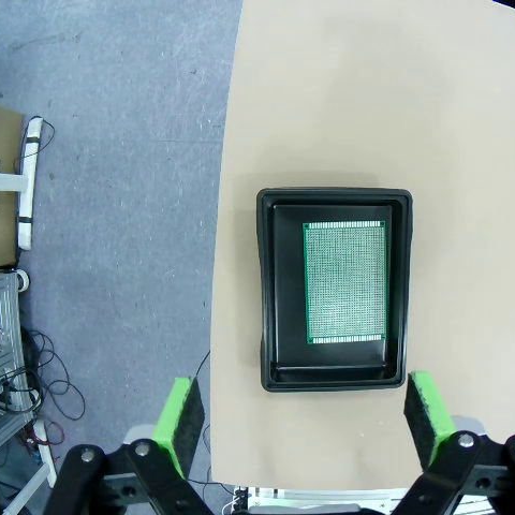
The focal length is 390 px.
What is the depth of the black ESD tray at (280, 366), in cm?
36.5
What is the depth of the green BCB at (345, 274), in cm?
38.7
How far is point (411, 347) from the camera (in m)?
0.388
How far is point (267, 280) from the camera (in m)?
0.338
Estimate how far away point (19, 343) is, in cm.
113.2
